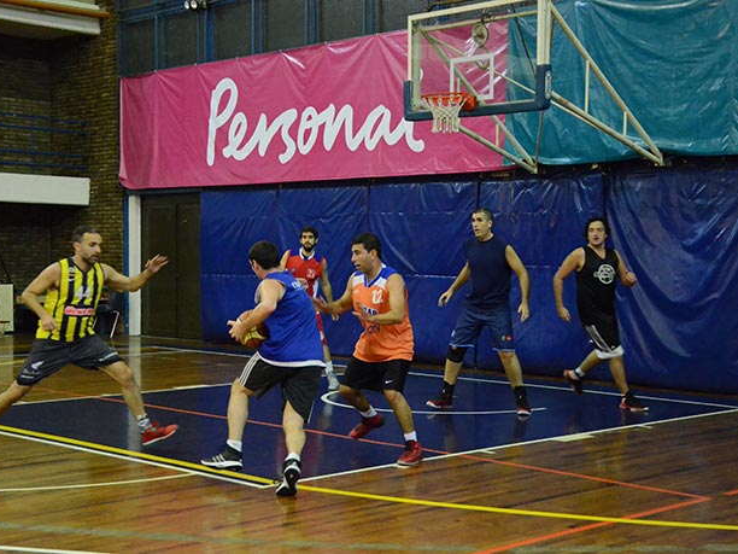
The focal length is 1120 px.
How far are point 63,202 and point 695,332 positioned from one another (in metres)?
14.4

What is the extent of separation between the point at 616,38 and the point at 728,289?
365 centimetres

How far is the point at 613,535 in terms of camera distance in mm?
6787

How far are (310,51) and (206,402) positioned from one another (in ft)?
28.4

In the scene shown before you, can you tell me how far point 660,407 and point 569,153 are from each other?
4.20 m

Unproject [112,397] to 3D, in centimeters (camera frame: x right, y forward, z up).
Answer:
(-298, 1303, -140)

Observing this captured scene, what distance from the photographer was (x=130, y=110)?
76.1 feet

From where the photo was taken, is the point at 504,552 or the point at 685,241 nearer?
the point at 504,552

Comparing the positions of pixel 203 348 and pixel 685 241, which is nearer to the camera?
pixel 685 241

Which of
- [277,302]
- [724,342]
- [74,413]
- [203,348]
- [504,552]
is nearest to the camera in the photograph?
[504,552]

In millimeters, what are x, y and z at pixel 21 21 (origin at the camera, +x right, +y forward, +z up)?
(-6999, 22522, 5143)

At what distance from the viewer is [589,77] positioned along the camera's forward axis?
14576 millimetres

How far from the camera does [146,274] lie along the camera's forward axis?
955cm

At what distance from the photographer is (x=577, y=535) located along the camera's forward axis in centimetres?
678

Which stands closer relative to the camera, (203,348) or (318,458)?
(318,458)

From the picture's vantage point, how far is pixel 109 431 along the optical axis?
10616mm

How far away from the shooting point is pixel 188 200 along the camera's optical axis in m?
22.2

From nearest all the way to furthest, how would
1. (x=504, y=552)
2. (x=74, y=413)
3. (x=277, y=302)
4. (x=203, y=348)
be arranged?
(x=504, y=552), (x=277, y=302), (x=74, y=413), (x=203, y=348)

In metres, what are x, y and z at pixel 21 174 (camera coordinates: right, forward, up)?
(-7.20, 23.18, 2.12)

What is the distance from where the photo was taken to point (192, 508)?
24.5 feet

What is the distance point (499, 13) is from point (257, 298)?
9.50 metres

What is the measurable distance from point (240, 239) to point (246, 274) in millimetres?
681

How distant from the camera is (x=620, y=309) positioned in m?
15.0
